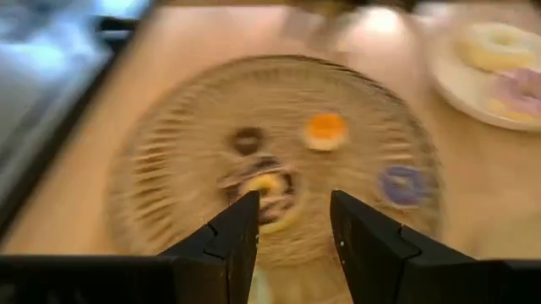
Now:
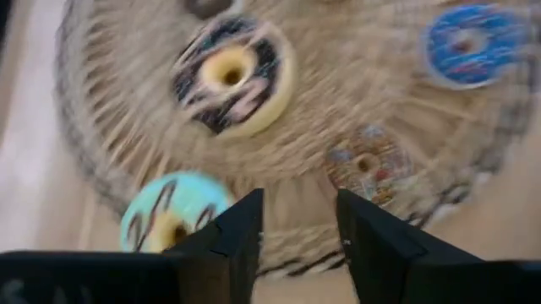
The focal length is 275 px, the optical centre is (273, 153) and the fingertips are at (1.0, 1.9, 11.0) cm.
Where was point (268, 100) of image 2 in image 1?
[290, 209]
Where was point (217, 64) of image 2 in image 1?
[256, 184]
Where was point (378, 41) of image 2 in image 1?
[350, 179]
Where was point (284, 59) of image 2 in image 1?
[301, 185]
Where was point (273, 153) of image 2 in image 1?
[288, 246]
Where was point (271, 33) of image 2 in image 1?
[293, 169]
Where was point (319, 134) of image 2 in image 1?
[320, 234]
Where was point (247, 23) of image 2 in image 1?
[278, 162]
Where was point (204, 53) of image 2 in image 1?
[245, 176]
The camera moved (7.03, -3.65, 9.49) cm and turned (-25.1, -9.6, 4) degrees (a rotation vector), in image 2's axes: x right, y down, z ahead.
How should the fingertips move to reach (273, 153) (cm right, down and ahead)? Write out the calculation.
In image 1: (288, 246)
Lens distortion: small
Corrected for the turn = (288, 246) rotated by (25.1, 9.6, -4) degrees = (336, 120)
Parallax in x = 336 − 273 = 63 px
Pixels from centre = 336 − 273 = 63 px
Depth = (focal length × move right − pixels from centre × move ahead) / parallax = (275 × 7.03 − 63 × 9.49) / 63 = (1933.25 − 597.87) / 63 = 1335.38 / 63 = 21.2 cm
Right of the camera = (x − centre x) × depth / focal length = (273 − 273) × 21.2 / 275 = 0.0 cm
Down from the camera = (y − centre y) × depth / focal length = (153 − 153) × 21.2 / 275 = 0.0 cm
Offset = (right, down, depth) − fingertips = (0.0, 0.0, 21.2) − (1.0, 1.9, 11.0) = (-1.0, -1.9, 10.2) cm
Between the fingers? no
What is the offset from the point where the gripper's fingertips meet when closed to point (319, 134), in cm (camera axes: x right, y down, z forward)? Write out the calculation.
In image 1: (320, 234)
Lens distortion: small
Corrected for the turn = (320, 234) rotated by (25.1, 9.6, -4) degrees = (369, 106)
Parallax in x = 369 − 319 = 50 px
Pixels from centre = 369 − 273 = 96 px
Depth = (focal length × move right − pixels from centre × move ahead) / parallax = (275 × 7.03 − 96 × 9.49) / 50 = (1933.25 − 911.04) / 50 = 1022.21 / 50 = 20.4 cm
Right of the camera = (x − centre x) × depth / focal length = (319 − 273) × 20.4 / 275 = 3.4 cm
Down from the camera = (y − centre y) × depth / focal length = (134 − 153) × 20.4 / 275 = -1.4 cm
Offset = (right, down, depth) − fingertips = (3.4, -1.4, 20.4) − (1.0, 1.9, 11.0) = (2.4, -3.3, 9.4) cm
Between the fingers? no
